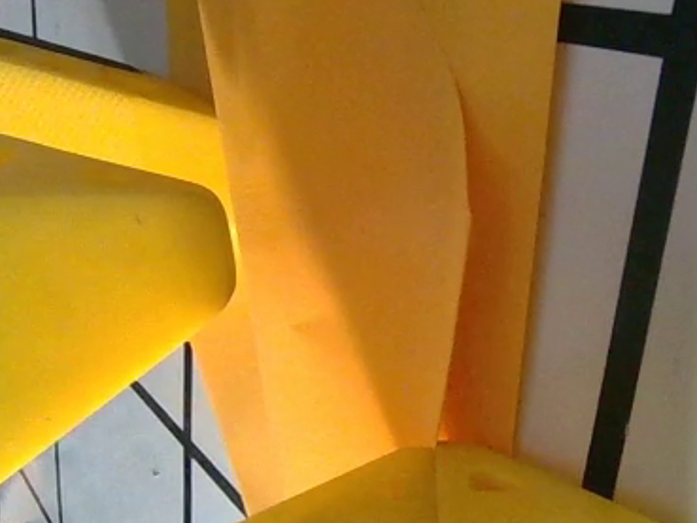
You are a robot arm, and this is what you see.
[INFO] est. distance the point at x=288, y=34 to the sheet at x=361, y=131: 1.9 centimeters
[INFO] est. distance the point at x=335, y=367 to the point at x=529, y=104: 5.1 centimeters
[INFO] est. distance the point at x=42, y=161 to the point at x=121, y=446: 14.3 centimeters
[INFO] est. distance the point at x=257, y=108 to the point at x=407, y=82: 2.8 centimeters
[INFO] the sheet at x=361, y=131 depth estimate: 9.7 centimeters
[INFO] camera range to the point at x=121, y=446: 21.1 centimeters
